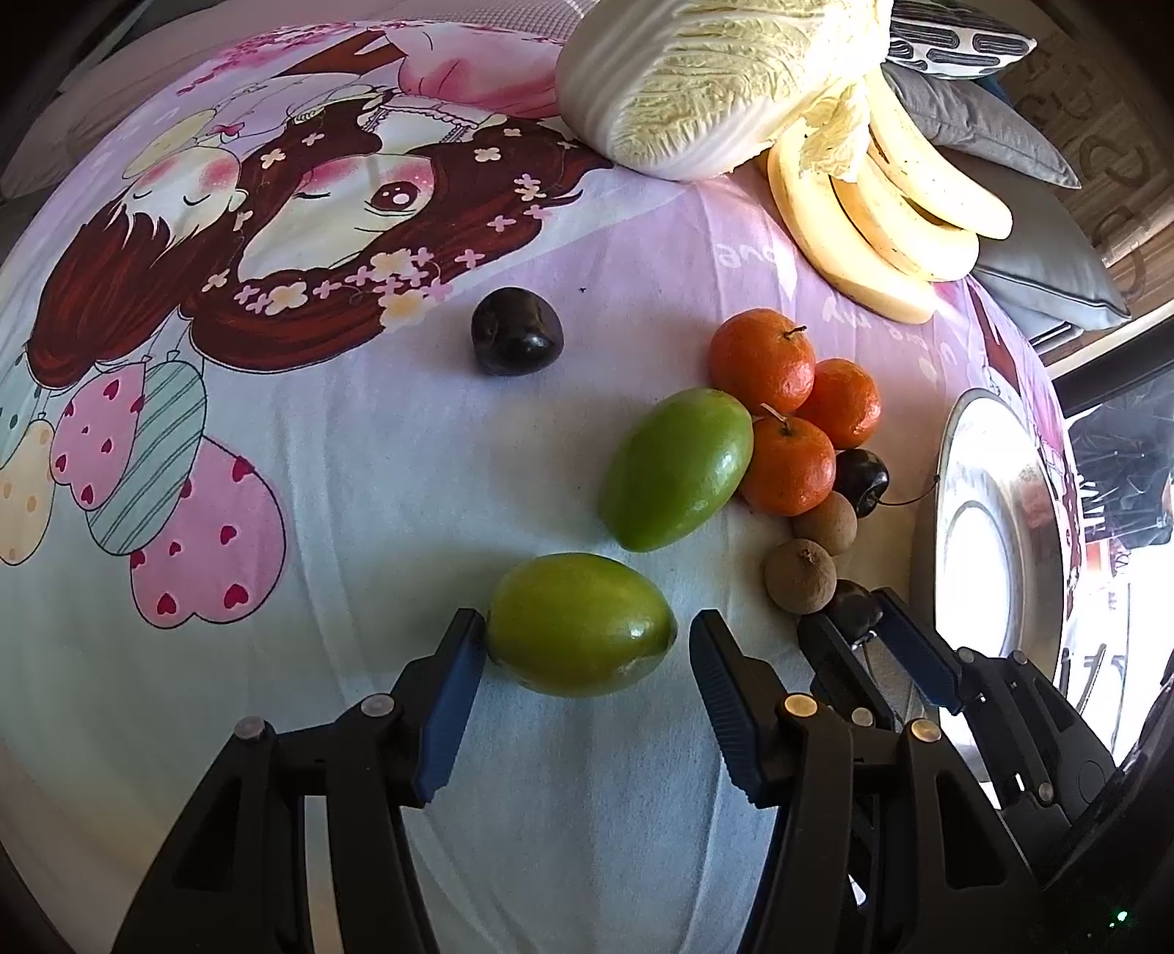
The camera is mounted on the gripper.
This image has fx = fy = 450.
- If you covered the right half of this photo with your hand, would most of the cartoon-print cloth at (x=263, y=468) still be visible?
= yes
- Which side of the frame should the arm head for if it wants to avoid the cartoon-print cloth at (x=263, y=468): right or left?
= right
